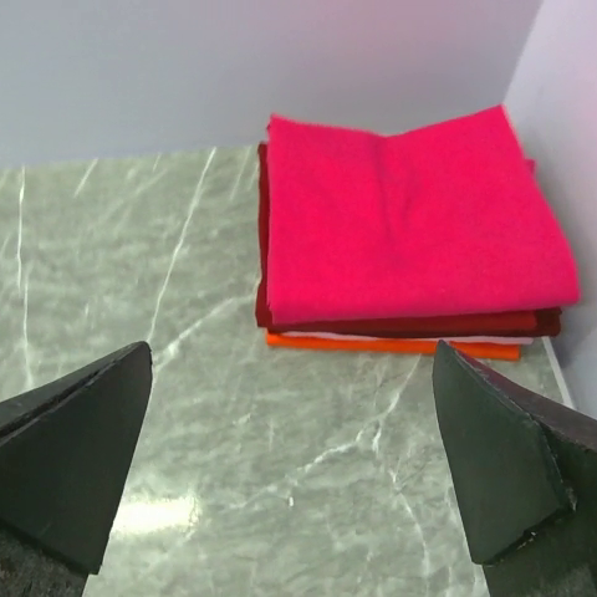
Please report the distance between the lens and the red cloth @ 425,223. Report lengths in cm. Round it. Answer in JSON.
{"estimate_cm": 44}
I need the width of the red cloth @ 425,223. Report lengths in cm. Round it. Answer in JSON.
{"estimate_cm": 25}
